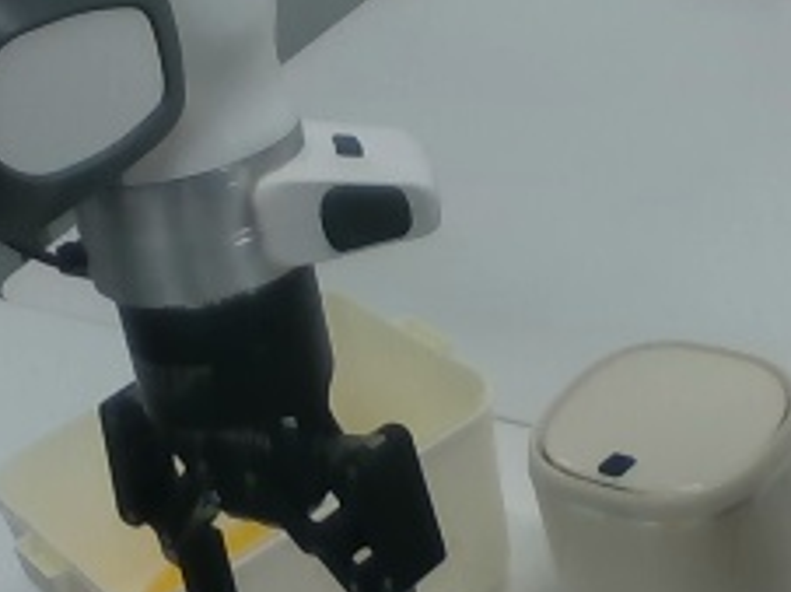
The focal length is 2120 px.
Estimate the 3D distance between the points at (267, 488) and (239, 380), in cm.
5.0
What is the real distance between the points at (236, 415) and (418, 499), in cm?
7.5
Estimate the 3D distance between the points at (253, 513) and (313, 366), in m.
0.073
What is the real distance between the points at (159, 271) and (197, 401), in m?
0.055
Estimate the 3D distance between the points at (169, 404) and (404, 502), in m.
0.093
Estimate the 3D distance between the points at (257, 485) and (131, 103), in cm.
18.0
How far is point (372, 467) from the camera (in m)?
0.764
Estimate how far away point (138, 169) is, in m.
0.722
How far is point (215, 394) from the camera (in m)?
0.765
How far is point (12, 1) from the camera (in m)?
0.642
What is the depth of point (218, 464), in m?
0.813
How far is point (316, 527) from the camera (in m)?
0.793
